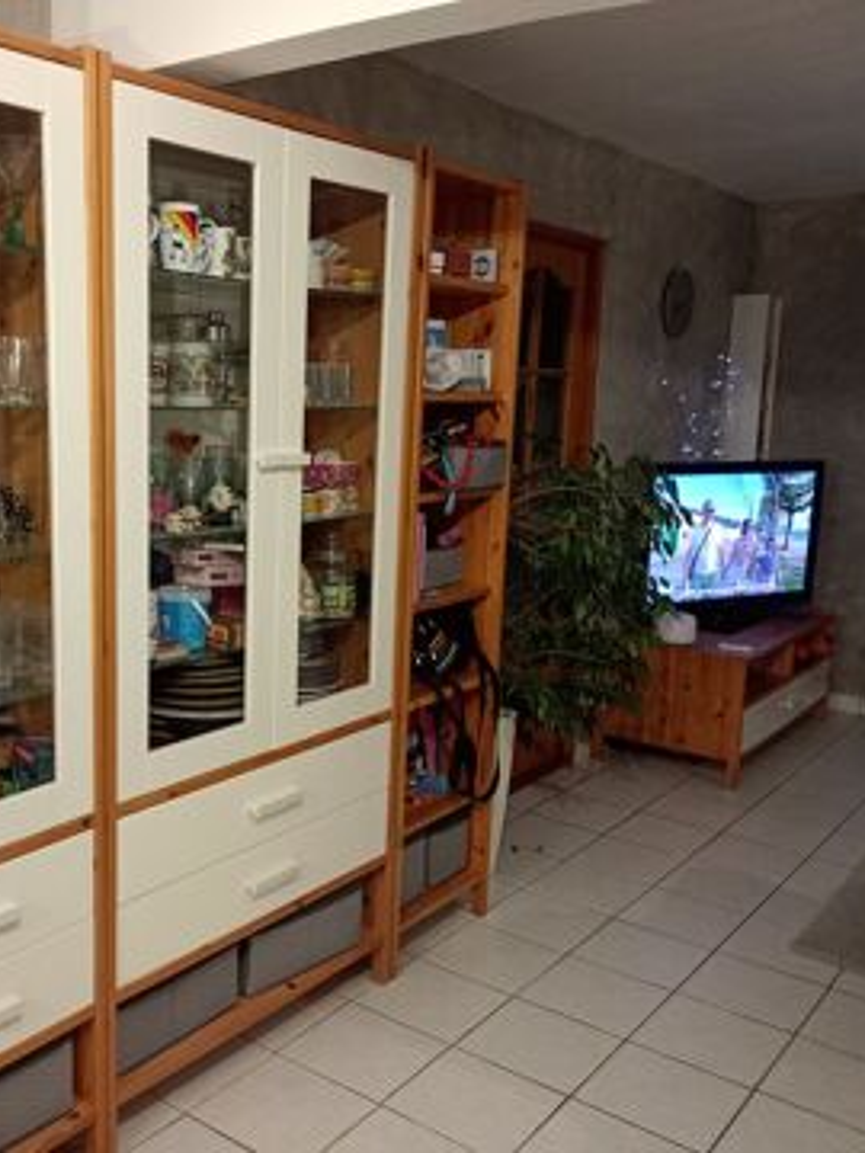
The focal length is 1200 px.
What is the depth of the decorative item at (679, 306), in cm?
518.0
